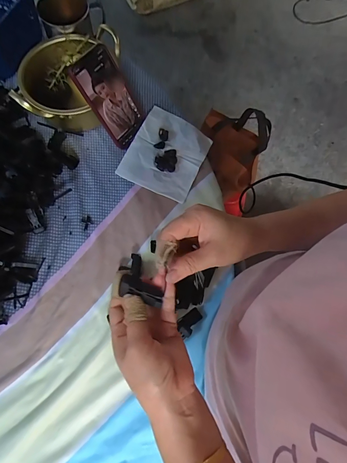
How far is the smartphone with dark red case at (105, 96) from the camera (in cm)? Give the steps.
Endpoints: (83, 56), (135, 135)
Actual size ≈ 16.3 cm
Apparent size = √((135 - 83)² + (135 - 56)²) = 95 px
Focal length ≈ 300 px
Distance = focal length · actual size / apparent size = 300 · 16.3 / 95 = 51.5 cm
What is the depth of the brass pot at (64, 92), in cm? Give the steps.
Endpoints: (101, 24), (70, 129)
Actual size ≈ 20.3 cm
Apparent size = √((101 - 70)² + (129 - 24)²) = 109 px
Distance = focal length · actual size / apparent size = 300 · 20.3 / 109 = 55.9 cm
